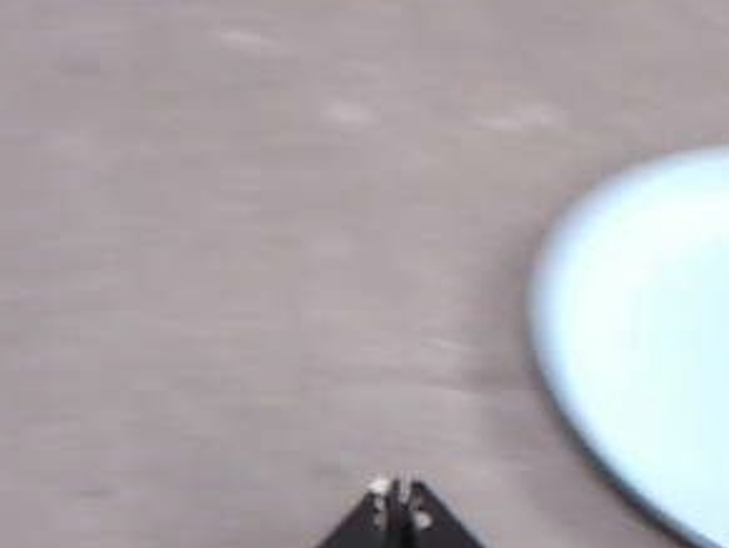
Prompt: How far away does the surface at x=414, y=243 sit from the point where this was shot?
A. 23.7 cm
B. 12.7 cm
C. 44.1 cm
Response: C

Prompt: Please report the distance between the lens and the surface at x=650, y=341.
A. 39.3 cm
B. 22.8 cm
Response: A

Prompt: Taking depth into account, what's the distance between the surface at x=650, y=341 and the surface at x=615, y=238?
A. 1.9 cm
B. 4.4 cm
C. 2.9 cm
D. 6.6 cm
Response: B

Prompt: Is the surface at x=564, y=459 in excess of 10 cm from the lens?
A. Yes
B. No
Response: A

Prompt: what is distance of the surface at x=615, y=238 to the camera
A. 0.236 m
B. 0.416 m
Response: B

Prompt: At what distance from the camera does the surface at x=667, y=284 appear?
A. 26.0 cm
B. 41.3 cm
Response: B

